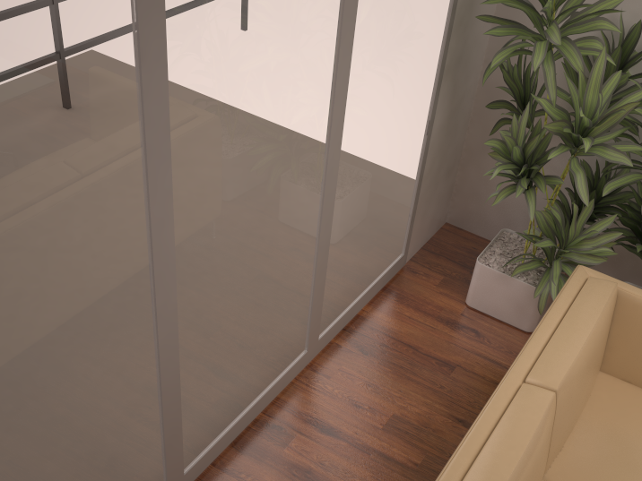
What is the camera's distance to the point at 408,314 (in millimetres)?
4317

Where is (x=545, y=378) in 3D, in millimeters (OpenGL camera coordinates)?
(816, -500, -2806)

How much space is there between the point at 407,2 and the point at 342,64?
518mm

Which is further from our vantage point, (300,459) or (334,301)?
(334,301)

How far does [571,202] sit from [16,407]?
10.3 ft

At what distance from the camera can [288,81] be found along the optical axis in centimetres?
274

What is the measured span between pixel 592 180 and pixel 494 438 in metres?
2.04

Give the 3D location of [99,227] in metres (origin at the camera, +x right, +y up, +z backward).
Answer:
(-0.59, 0.03, -2.18)

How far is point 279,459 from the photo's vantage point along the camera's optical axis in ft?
11.3

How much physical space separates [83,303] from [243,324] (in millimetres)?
981

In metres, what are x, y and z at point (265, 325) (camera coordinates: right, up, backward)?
(-0.23, -0.36, -3.32)

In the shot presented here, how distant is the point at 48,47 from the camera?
71.5 inches

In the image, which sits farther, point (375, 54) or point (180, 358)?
point (375, 54)

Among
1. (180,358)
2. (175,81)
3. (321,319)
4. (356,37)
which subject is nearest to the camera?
(175,81)

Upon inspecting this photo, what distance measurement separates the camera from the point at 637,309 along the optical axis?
3330 mm

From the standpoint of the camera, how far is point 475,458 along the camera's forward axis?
2524 millimetres

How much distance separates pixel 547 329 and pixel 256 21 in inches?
63.1

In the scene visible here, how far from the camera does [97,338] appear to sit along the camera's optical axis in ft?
7.71

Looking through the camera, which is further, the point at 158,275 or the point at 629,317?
the point at 629,317

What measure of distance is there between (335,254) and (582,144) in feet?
4.00

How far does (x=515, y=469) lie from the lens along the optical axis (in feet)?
8.02

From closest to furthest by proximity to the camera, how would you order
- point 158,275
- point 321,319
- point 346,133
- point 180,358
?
point 158,275 → point 180,358 → point 346,133 → point 321,319

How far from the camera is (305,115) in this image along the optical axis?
9.63 feet
